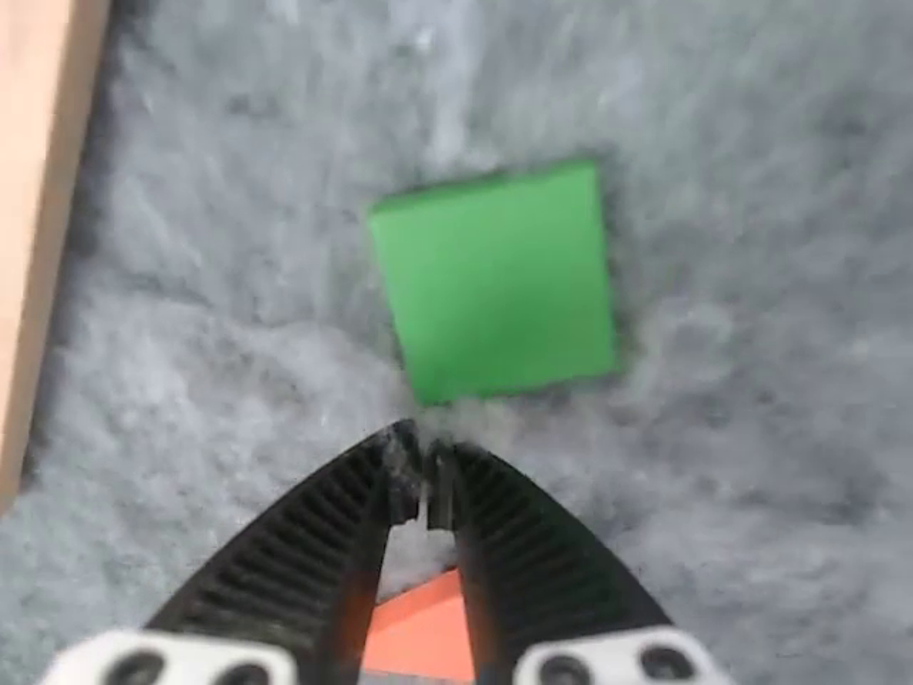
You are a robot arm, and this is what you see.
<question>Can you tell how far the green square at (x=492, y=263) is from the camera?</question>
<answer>Roughly 10.3cm.</answer>
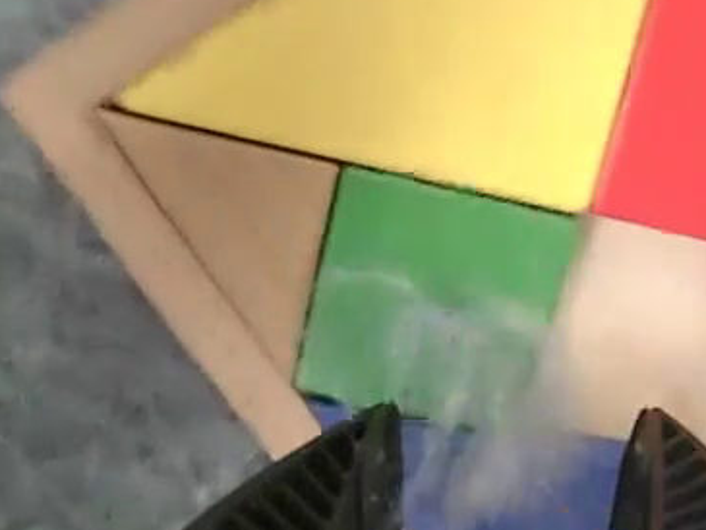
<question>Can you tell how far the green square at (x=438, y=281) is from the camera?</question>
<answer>Roughly 12.9cm.</answer>
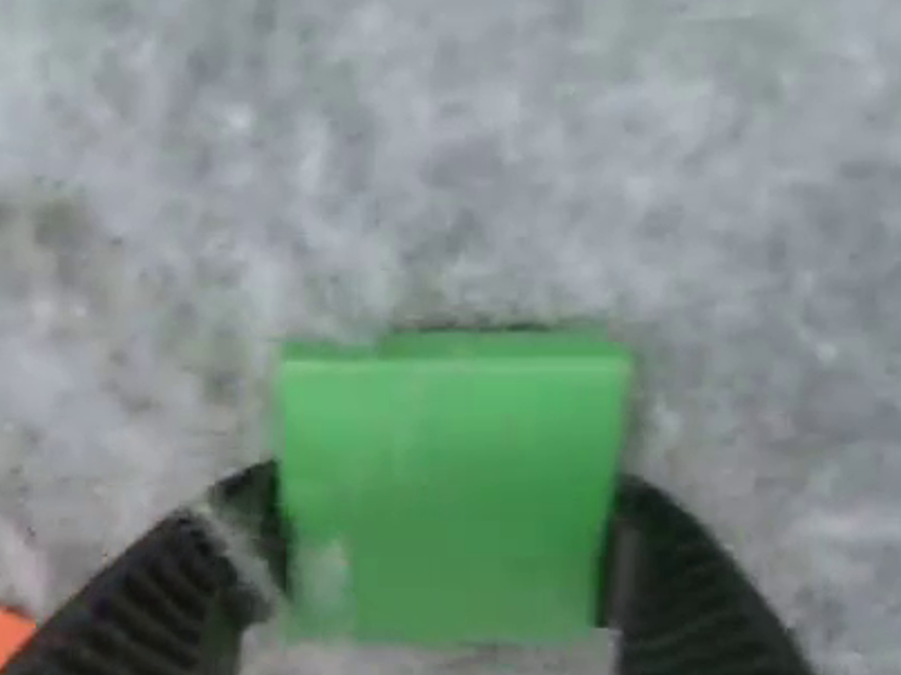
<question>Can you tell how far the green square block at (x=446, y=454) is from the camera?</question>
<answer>Roughly 10.4cm.</answer>
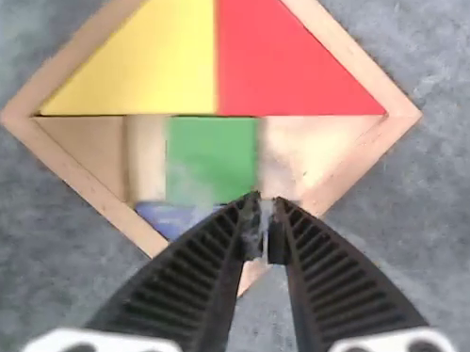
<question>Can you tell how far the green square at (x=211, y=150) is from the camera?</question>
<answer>Roughly 17.2cm.</answer>
